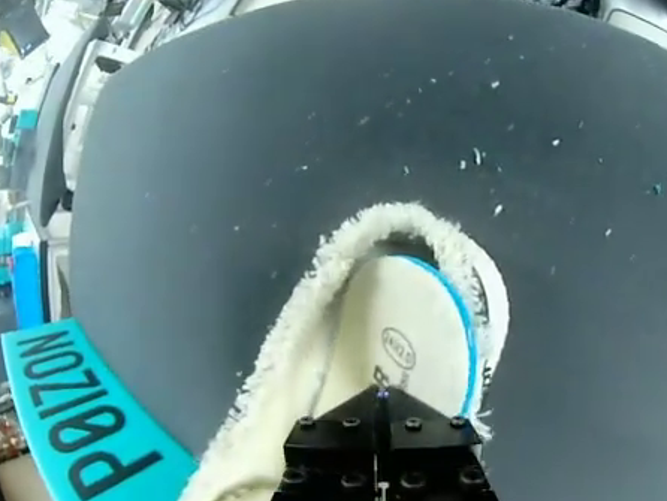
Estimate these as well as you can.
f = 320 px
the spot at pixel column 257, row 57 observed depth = 17.9cm
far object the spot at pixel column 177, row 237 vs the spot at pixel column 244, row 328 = the spot at pixel column 177, row 237
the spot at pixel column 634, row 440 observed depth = 7.7cm
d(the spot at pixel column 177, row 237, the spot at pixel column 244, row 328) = 9.0cm
